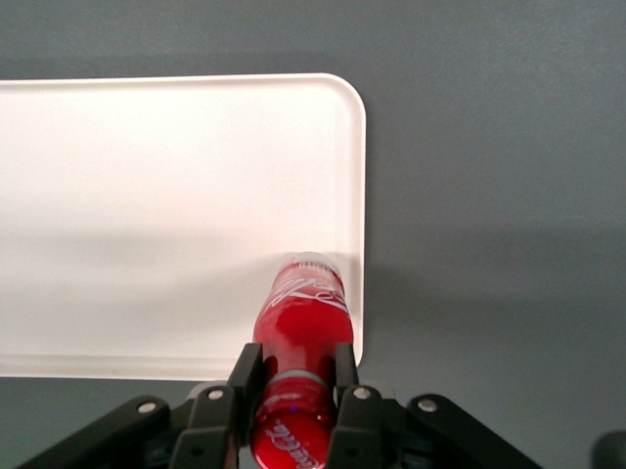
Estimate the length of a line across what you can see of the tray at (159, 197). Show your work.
True span: about 27.2 cm
Opposite edges: (182, 77), (182, 379)
Apparent span = 379 - 77 = 302 px
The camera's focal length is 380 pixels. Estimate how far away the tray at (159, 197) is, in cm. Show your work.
Distance from the camera = focal length * true span / apparent span = 380 * 27.2 / 302 = 34.2 cm
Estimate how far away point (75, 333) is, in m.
0.354
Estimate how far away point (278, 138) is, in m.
0.307
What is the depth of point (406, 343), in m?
0.350
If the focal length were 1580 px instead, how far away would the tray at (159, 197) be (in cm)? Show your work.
Distance from the camera = focal length * true span / apparent span = 1580 * 27.2 / 302 = 142.3 cm
